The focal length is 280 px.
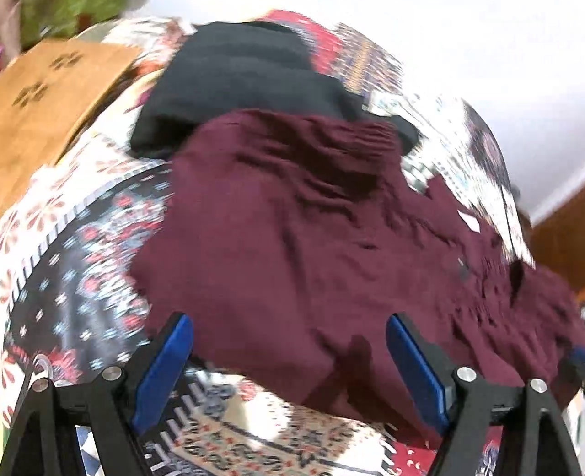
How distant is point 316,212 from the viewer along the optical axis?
0.648ft

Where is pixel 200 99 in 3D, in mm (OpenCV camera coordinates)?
(-75, -114, 201)

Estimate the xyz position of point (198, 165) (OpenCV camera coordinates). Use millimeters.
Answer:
(-61, -48, 173)

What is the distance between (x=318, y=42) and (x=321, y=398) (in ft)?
1.726

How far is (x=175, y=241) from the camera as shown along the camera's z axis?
151 millimetres

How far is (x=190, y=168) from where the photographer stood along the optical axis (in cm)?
17.1

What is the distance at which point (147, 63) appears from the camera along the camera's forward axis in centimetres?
55.7

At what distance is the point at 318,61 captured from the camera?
0.409m

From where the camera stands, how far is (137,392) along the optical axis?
61 millimetres

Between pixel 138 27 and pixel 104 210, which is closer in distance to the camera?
pixel 104 210

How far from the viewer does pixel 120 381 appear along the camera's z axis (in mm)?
61

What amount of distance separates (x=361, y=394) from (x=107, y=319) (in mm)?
161

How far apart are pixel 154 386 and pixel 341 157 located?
171mm

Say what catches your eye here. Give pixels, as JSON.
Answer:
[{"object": "maroon garment", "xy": [312, 230]}]

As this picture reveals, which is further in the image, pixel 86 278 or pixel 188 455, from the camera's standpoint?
pixel 86 278

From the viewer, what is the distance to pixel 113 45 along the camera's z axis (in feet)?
1.459

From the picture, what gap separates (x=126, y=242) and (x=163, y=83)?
0.161m

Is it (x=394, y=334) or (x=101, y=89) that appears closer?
(x=394, y=334)
